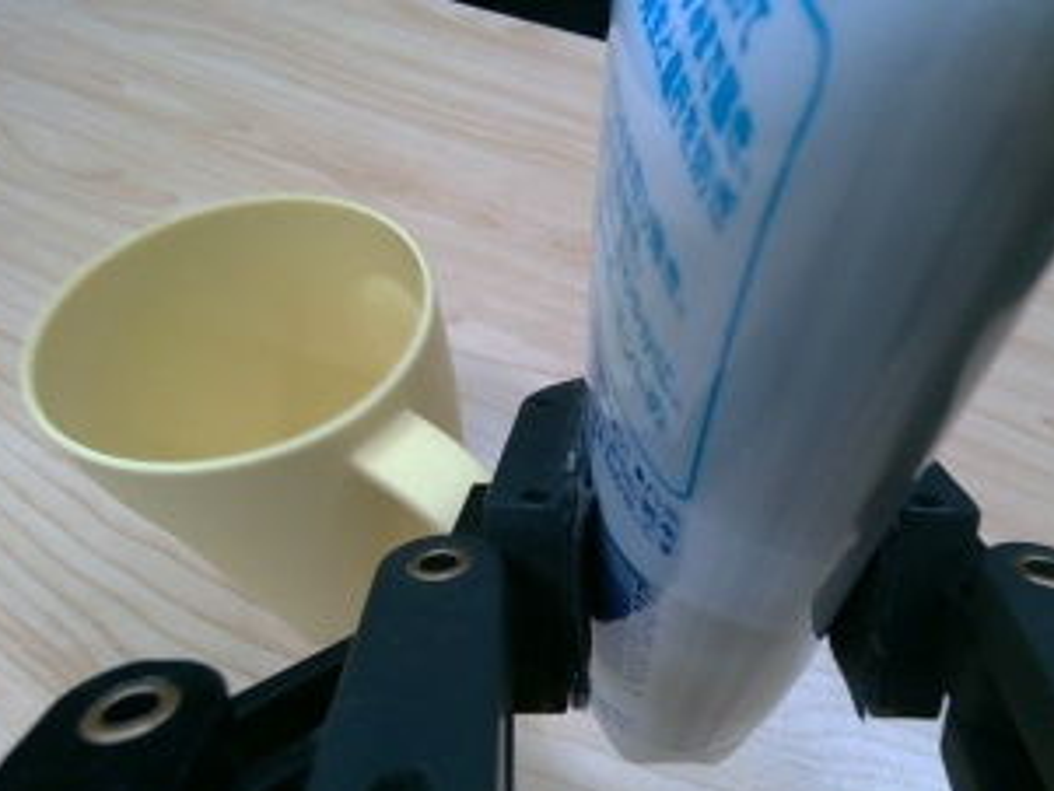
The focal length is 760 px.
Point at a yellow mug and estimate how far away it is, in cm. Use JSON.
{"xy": [243, 390], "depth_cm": 21.9}
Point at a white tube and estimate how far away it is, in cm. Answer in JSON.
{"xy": [852, 141], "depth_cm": 4.2}
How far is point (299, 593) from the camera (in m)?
0.18
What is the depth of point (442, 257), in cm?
33.0
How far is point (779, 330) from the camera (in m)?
0.05
